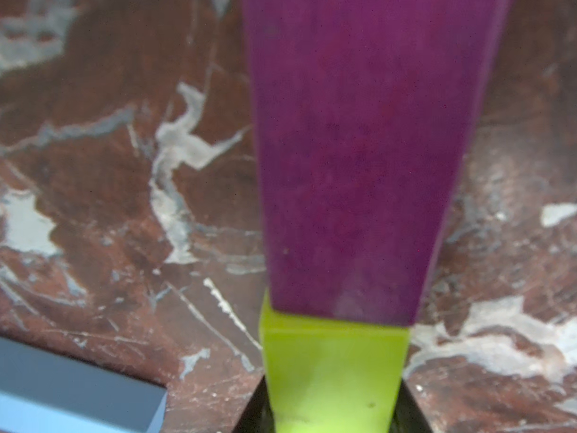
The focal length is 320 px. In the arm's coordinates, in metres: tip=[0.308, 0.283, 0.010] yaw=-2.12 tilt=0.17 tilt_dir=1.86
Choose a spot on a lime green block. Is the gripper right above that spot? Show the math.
Lime green block: at (328, 386)
Going straight down, the gripper lands at: (333, 384)
Error right in the picture ≈ 0.001 m
Error up in the picture ≈ 0.024 m
Picture right, in the arm's axes = (cos(yaw), sin(yaw)) = (cos(-2.12), sin(-2.12)) = (-0.522, -0.853)
Picture up, in the arm's axes = (-sin(yaw), cos(yaw)) = (0.853, -0.522)
Move = error right · picture right + error up · picture up = 0.001 · (-0.522, -0.853) + 0.024 · (0.853, -0.522) = (0.020, -0.013) m
New position = tip + move = (0.308, 0.283) + (0.020, -0.013) = (0.328, 0.270) m
Distance to move = √(0.020² + (-0.013)²) = 0.024 m
Lined up (within 0.02 m)? 0.024 ≥ 0.02, so no
